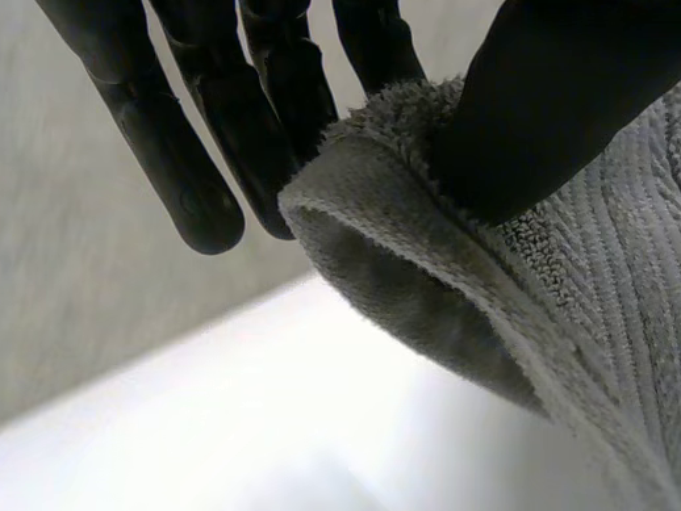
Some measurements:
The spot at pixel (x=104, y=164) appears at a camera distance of sixty-five centimetres.
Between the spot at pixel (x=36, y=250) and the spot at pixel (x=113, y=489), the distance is thirty-five centimetres.
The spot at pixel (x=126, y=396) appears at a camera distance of fifty-nine centimetres.
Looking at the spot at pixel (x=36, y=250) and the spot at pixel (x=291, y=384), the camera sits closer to the spot at pixel (x=291, y=384).
